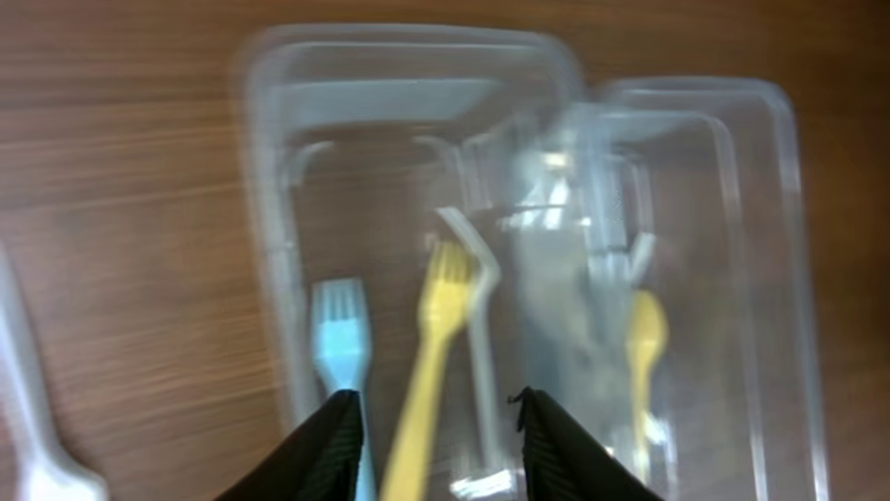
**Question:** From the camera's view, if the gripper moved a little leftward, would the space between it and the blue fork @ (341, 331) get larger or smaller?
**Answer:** smaller

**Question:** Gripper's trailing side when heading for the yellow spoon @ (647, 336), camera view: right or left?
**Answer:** left

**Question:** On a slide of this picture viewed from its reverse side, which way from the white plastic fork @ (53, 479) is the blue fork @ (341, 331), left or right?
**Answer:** left

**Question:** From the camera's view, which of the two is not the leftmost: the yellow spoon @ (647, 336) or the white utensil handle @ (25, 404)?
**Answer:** the yellow spoon

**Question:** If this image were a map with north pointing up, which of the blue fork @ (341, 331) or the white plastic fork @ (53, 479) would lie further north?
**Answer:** the blue fork

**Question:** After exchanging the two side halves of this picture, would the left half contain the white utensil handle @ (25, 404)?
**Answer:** no

